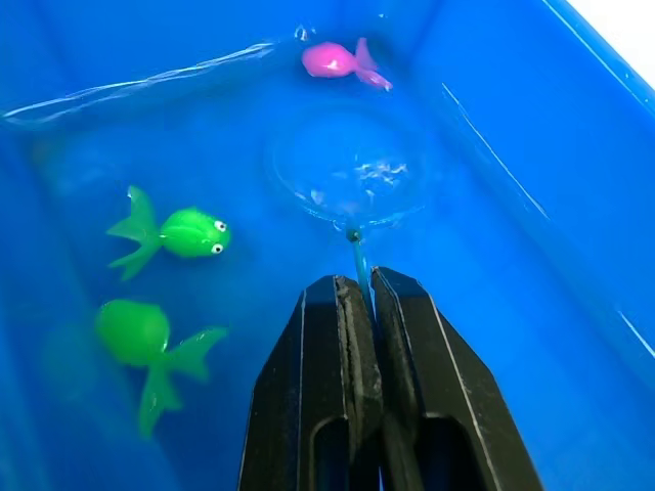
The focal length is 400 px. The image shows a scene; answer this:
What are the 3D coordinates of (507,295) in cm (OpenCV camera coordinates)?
(6.8, 1.9, 15.0)

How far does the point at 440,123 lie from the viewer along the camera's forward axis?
0.171 m

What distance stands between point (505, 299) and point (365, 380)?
0.345ft

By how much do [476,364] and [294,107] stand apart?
0.424 feet

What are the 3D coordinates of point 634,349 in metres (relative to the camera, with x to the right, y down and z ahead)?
(0.111, 0.038, 0.142)

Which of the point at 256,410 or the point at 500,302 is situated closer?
the point at 256,410

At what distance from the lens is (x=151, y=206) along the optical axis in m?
0.138

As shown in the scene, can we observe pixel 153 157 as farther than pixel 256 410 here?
Yes

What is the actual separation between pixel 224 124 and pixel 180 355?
0.088 m

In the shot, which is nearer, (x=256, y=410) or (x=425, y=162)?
(x=256, y=410)

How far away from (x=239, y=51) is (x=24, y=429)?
0.144 meters

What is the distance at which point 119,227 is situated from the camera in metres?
0.131

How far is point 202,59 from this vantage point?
15.6cm

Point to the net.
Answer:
[353, 169]

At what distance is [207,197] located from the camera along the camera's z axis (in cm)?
14.2

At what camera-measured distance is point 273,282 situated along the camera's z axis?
0.434 feet

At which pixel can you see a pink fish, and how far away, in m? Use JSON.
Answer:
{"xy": [343, 61], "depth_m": 0.163}

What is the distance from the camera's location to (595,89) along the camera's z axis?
12.3 cm

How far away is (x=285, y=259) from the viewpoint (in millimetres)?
136
